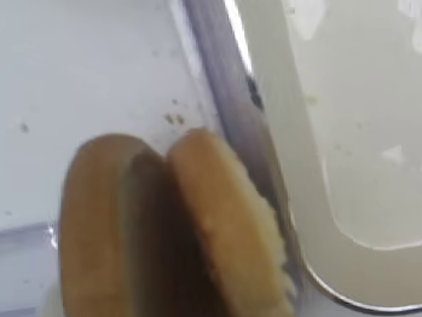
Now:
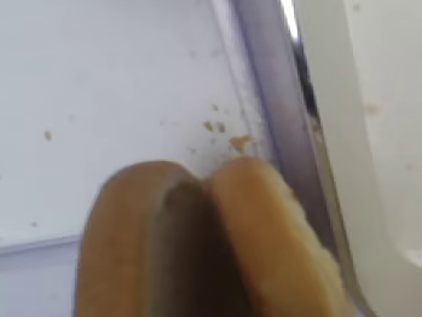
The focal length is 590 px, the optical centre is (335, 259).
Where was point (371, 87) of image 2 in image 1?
[310, 81]
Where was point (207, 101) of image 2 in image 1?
[167, 94]
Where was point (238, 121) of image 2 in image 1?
[196, 114]
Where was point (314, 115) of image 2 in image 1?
[257, 99]
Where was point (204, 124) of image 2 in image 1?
[165, 116]
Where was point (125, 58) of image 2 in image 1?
[94, 57]
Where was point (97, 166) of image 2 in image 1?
[68, 156]
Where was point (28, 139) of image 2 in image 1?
[6, 132]
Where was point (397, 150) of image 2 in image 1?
[334, 137]
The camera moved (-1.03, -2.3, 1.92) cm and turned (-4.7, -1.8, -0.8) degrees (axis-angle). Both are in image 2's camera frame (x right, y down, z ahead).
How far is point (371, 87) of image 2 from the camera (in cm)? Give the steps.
Same point in image 1: (310, 81)
Lens distortion: small
With the camera's turn undone = (310, 81) rotated by (4.7, 1.8, 0.8) degrees = (331, 27)
Shift in y = 27 - 87 = -60 px
Pixels from centre = 27 - 259 = -232 px
Depth = (focal length * move down - pixels from centre * move ahead) / shift = (590 * (-2.3) - (-232) * 1.92) / (-60) = (-1357 - (-445.44)) / (-60) = -911.56 / (-60) = 15.2 cm
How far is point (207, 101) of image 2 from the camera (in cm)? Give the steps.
Same point in image 1: (167, 94)
Lens distortion: small
With the camera's turn undone = (167, 94) rotated by (4.7, 1.8, 0.8) degrees = (185, 40)
Shift in y = 40 - 101 = -61 px
Pixels from centre = 40 - 259 = -219 px
Depth = (focal length * move down - pixels from centre * move ahead) / shift = (590 * (-2.3) - (-219) * 1.92) / (-61) = (-1357 - (-420.48)) / (-61) = -936.52 / (-61) = 15.4 cm
